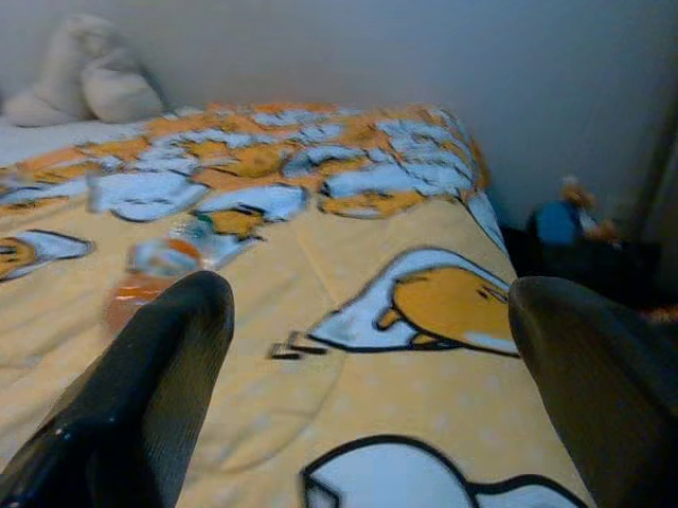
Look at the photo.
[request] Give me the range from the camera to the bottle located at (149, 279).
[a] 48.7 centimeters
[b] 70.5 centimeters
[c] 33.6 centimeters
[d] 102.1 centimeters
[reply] c
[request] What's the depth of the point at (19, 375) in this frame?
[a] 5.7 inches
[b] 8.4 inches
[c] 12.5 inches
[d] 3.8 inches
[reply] c
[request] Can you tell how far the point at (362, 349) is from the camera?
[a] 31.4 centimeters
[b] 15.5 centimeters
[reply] a
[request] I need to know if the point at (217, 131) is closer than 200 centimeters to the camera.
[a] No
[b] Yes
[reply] b
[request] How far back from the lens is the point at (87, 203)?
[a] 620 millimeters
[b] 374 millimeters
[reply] a
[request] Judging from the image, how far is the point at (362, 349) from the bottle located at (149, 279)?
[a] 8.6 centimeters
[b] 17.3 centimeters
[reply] b
